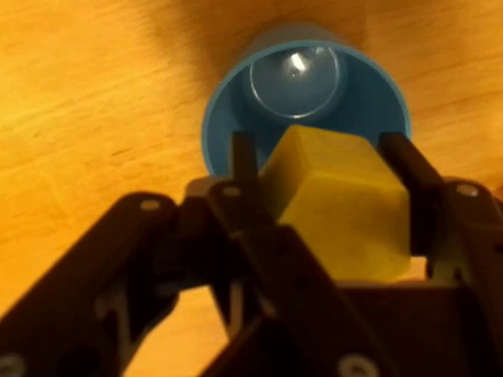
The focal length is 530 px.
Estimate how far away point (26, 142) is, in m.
0.309
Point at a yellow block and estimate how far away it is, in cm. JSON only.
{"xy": [334, 192], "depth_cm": 13.4}
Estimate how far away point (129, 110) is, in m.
0.297
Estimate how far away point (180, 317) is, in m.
0.346
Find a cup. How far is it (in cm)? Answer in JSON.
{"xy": [302, 81], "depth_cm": 26.6}
